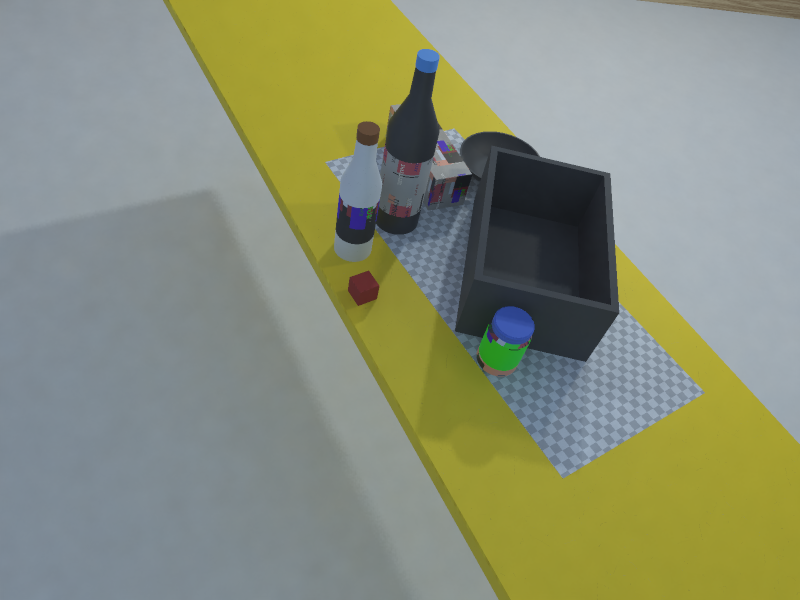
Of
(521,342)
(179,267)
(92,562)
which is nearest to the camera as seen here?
(521,342)

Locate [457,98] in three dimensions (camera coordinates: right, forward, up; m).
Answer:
(0.120, 1.330, 0.420)

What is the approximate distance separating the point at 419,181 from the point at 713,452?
0.569 m

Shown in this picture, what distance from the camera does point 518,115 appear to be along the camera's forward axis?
240.2 centimetres

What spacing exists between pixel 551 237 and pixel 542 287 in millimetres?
121

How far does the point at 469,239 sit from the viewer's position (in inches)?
41.38

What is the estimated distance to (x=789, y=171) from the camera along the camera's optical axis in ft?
8.006

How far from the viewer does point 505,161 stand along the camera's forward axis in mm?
1050

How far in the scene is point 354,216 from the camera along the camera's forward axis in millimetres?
926

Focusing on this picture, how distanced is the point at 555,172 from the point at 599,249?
0.162m

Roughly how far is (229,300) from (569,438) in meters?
1.068

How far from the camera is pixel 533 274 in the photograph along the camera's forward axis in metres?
1.039

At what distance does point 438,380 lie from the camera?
2.912 feet

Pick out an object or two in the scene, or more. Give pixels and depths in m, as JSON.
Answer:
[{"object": "jar", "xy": [505, 341], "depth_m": 0.842}, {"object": "block", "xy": [363, 288], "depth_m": 0.928}]

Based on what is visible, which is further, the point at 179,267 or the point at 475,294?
the point at 179,267

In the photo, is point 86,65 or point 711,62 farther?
point 711,62

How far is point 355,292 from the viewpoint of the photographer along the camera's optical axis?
0.938 metres

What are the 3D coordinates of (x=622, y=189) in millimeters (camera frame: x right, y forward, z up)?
(772, 2214, 384)
